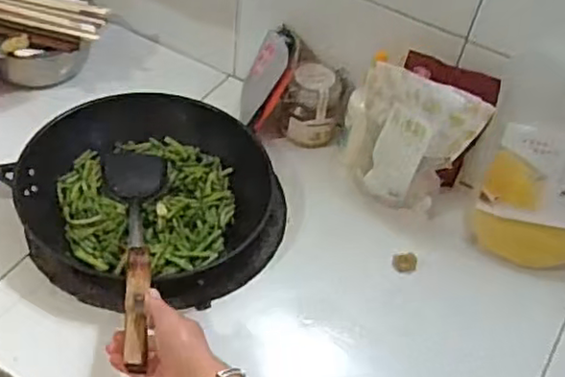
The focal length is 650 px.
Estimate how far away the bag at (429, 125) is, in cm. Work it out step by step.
Edge pixels: (434, 80), (375, 199)
Physical size: about 17.2 cm
Size in pixels = sqrt((434 - 375)^2 + (199 - 80)^2) = 133 px
Depth = focal length * physical size / size in pixels = 650 * 17.2 / 133 = 84.1 cm
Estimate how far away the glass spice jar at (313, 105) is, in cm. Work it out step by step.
Edge pixels: (318, 62), (309, 148)
Physical size: about 12.3 cm
Size in pixels = sqrt((318 - 309)^2 + (148 - 62)^2) = 86 px
Depth = focal length * physical size / size in pixels = 650 * 12.3 / 86 = 93.0 cm
